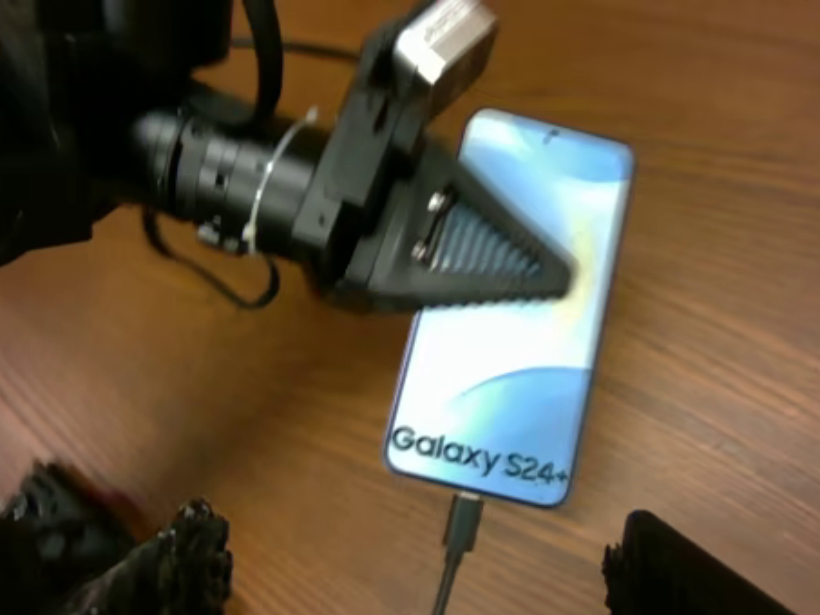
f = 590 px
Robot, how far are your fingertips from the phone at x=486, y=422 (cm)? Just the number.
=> 13.0
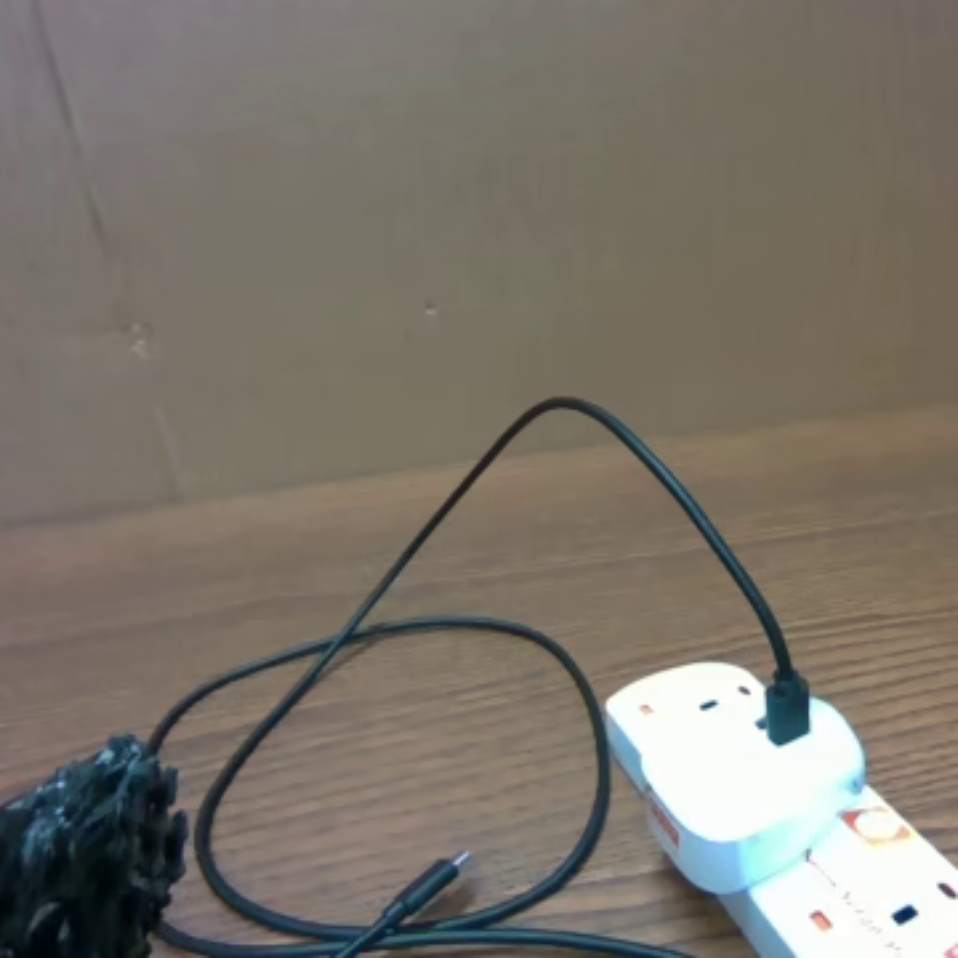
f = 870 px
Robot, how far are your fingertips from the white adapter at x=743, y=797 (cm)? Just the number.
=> 17.9
